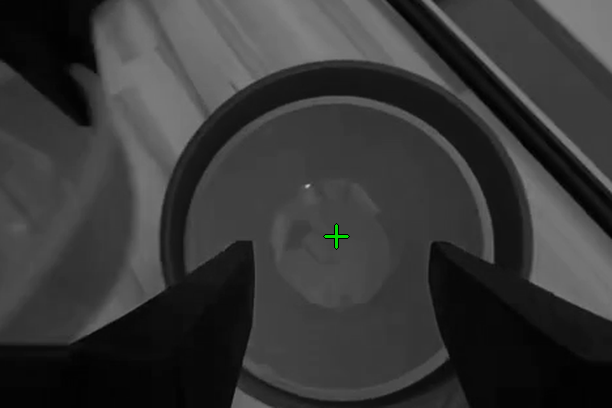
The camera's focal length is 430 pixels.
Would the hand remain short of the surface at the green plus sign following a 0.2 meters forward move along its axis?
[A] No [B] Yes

B

